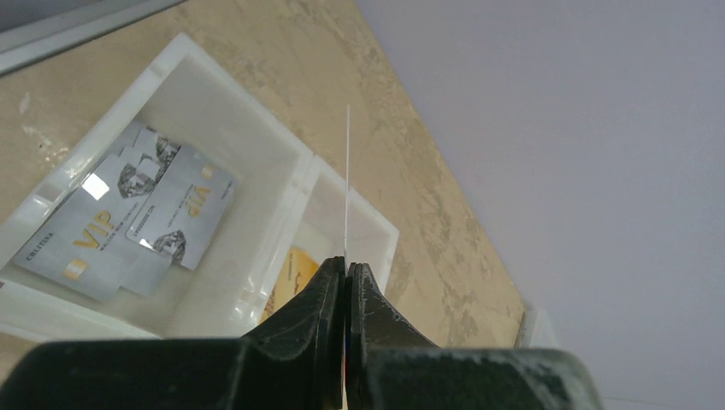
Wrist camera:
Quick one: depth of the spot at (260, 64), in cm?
37.1cm.
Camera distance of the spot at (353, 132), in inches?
18.3in.
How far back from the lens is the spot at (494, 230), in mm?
708mm.
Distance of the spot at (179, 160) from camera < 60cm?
Yep.
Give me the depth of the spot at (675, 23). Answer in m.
0.404m.
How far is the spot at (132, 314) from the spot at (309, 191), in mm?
145mm.
